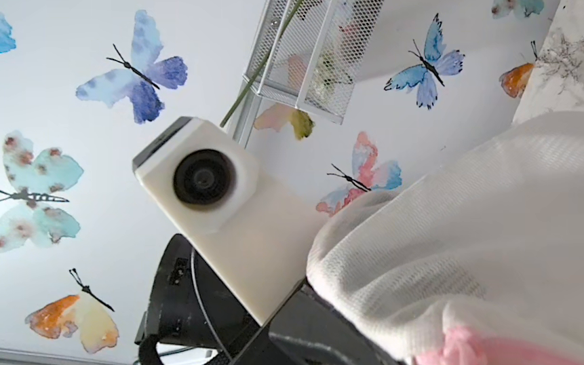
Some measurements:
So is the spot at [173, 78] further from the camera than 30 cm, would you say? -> Yep.
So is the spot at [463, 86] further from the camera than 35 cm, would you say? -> Yep.
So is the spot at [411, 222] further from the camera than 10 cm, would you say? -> Yep.
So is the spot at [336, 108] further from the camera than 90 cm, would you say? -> Nope.
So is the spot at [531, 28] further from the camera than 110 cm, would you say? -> Nope.
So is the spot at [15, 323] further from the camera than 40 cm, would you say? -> Yep.
